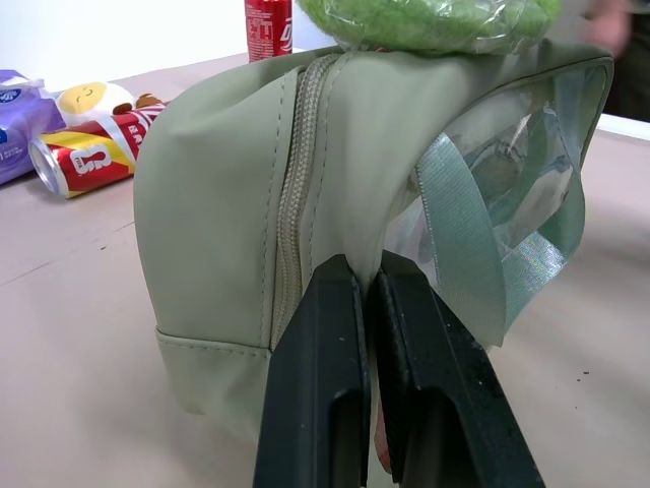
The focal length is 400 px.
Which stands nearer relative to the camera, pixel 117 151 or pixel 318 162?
pixel 318 162

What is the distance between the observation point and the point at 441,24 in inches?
3.83

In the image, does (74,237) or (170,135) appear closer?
(170,135)

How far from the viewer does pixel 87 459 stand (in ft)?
0.547

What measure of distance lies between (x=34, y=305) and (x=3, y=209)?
13.7 cm

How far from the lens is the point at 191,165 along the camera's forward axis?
10.6 cm

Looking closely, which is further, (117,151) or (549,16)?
(117,151)

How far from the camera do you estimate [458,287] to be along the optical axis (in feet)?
0.409

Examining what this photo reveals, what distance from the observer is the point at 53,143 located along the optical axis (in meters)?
0.306

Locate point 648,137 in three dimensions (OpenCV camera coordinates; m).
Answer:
(0.443, -0.147, 0.539)

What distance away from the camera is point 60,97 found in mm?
363

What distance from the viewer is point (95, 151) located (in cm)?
32.8

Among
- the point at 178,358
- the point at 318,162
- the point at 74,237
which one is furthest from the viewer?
the point at 74,237

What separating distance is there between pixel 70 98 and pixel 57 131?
60mm

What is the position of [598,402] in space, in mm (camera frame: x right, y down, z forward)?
(137, 79, 197)

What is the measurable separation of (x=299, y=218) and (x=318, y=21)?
0.165 ft

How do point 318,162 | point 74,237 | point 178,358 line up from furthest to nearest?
point 74,237
point 178,358
point 318,162

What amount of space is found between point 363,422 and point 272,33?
46.7cm

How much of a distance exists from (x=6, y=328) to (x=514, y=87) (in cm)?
27.6

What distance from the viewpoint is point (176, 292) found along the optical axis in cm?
12.2

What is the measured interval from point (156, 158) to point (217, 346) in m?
0.060

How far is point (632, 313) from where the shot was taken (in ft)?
0.819

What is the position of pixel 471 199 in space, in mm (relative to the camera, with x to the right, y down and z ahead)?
(40, -12, 110)
